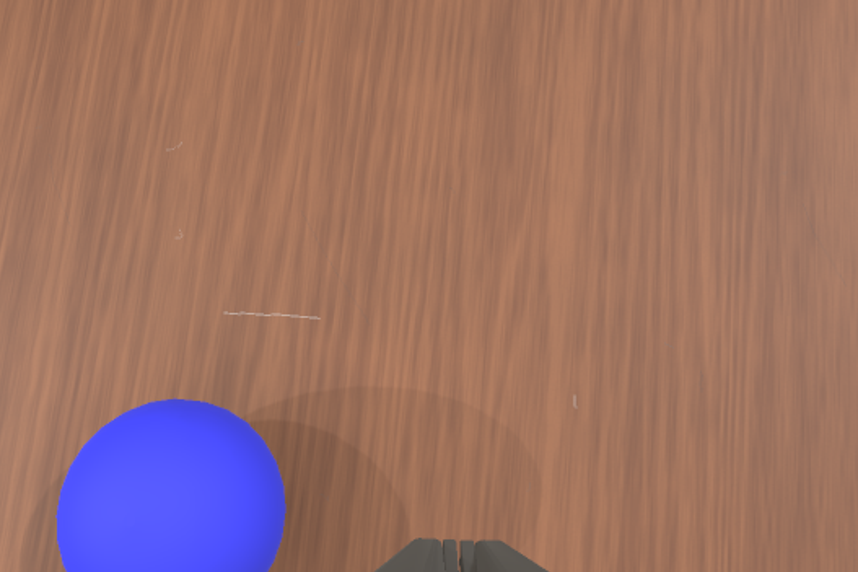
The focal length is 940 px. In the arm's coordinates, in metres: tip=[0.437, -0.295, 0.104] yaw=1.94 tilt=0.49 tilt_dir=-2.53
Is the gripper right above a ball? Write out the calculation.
Ball: at (171, 509)
Going straight down, the gripper lands at: (490, 498)
Offset right in the picture ≈ -0.083 m
Offset up in the picture ≈ -0.001 m
Picture right, in the arm's axes = (cos(yaw), sin(yaw)) = (cos(1.94), sin(1.94)) = (-0.361, 0.933)
Picture up, in the arm's axes = (-sin(yaw), cos(yaw)) = (-0.933, -0.361)
Move = offset right × picture right + offset up × picture up = -0.083 × (-0.361, 0.933) + (-0.001) × (-0.933, -0.361) = (0.031, -0.077) m
New position = tip + move = (0.437, -0.295) + (0.031, -0.077) = (0.468, -0.372) m
Length of the move = √(0.031² + (-0.077)²) = 0.083 m
Lined up (within 0.02 m)? 0.083 ≥ 0.02, so no
